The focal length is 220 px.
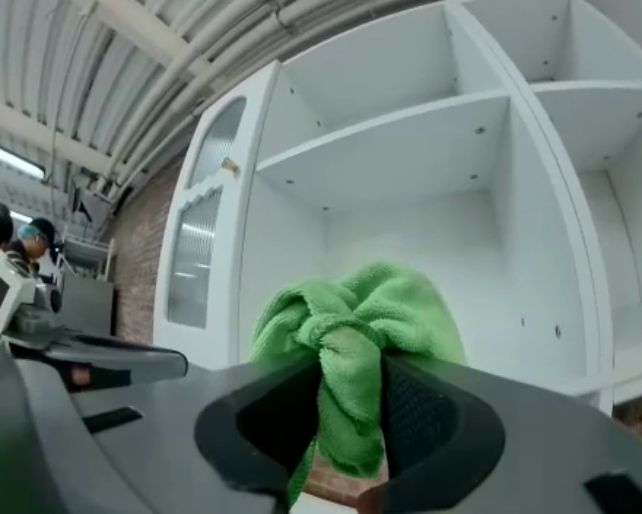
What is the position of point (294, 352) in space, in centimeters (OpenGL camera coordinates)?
(-1.4, -4.6, -10.3)

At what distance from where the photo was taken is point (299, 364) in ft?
0.297

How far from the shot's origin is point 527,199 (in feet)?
0.629

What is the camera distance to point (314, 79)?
1.527 feet

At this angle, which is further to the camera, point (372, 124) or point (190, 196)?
point (190, 196)

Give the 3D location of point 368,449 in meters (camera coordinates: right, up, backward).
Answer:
(0.020, -0.097, -0.091)

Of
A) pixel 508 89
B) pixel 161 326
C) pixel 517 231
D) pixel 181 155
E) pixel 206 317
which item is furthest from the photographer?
pixel 181 155

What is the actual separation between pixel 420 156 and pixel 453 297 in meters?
0.259

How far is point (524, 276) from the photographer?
23.8 cm

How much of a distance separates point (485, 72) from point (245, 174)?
1.333 ft

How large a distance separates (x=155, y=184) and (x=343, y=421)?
2391 millimetres

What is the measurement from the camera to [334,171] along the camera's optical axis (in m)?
0.356

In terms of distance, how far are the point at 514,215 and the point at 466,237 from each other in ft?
0.407

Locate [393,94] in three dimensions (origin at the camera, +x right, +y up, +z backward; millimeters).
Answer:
(179, 432, -477)

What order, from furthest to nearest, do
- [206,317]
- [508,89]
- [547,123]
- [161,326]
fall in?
[161,326] > [206,317] > [508,89] > [547,123]

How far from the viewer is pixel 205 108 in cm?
118.8

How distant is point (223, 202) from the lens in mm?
361

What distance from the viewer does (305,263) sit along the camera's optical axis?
463mm

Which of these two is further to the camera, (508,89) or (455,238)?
(455,238)

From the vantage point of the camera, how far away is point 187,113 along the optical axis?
1242 mm

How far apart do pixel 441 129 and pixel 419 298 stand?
25.8 centimetres

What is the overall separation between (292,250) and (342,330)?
344 mm

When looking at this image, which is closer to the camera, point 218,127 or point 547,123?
point 547,123
